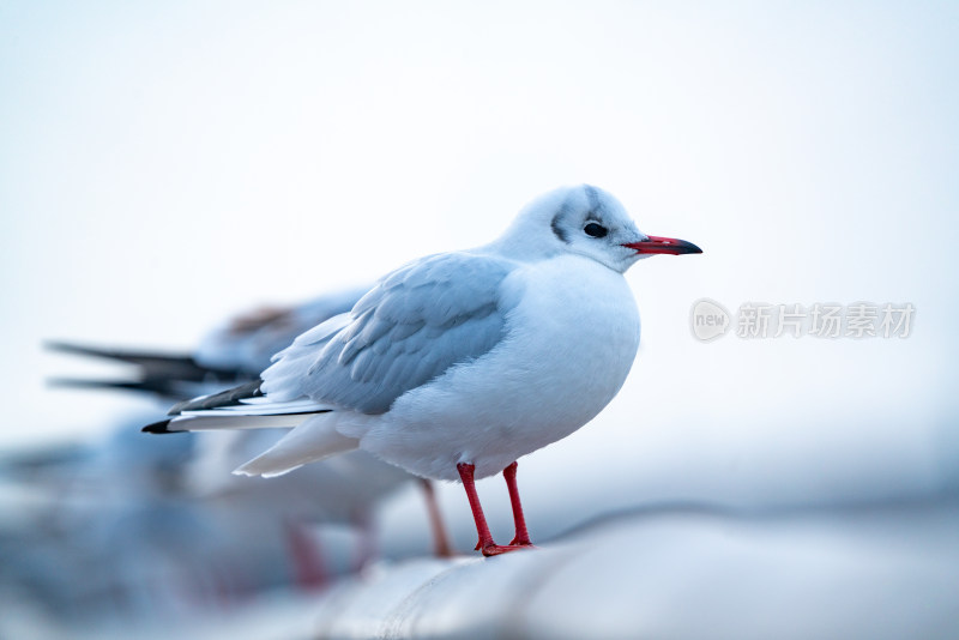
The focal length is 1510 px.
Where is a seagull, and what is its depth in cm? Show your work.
Location: (459, 357)
Opposite edges: (143, 429), (699, 252)
Apparent size = √((699 - 143)² + (429 - 252)²) = 583 px
Physical size ≈ 31.0 cm
Distance = focal length × physical size / apparent size = 1510 × 31.0 / 583 = 80.3 cm
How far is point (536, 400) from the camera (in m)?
0.767
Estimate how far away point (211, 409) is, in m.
0.818
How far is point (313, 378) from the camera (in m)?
0.830
